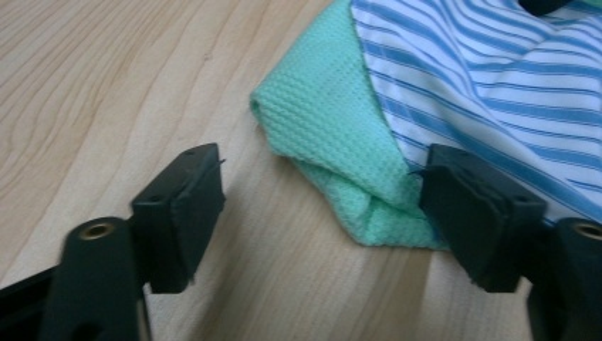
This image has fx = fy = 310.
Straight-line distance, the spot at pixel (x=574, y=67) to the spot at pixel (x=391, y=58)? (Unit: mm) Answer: 66
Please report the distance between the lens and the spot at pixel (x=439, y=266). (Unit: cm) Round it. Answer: 10
